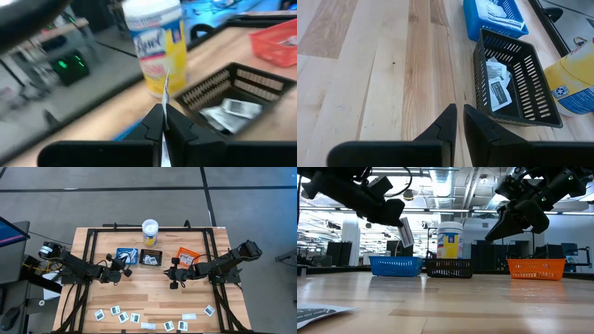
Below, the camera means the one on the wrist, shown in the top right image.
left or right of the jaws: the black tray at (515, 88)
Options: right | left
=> right
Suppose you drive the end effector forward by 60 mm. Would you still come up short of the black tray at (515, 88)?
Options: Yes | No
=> Yes
